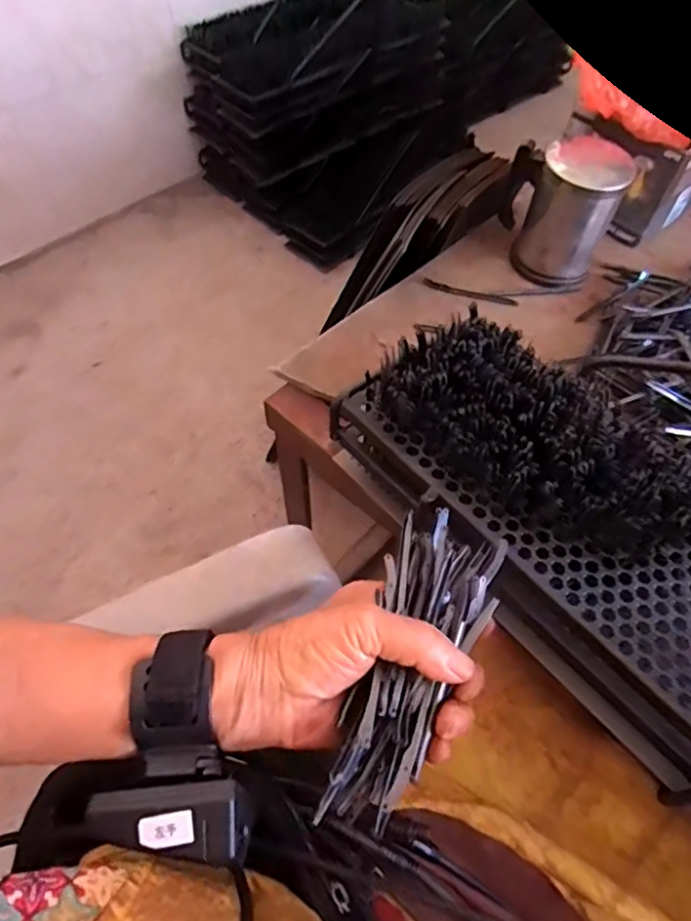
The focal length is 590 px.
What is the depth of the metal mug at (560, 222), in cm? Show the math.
Endpoints: (598, 137), (526, 280)
True span ≈ 15.9 cm
Span in pixels = sqrt((598 - 526)^2 + (280 - 137)^2) = 160 px
Depth = focal length * true span / span in pixels = 590 * 15.9 / 160 = 58.6 cm
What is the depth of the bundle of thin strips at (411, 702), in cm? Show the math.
Endpoints: (442, 508), (352, 824)
True span ≈ 16.9 cm
Span in pixels = sqrt((442 - 352)^2 + (824 - 508)^2) = 329 px
Depth = focal length * true span / span in pixels = 590 * 16.9 / 329 = 30.3 cm
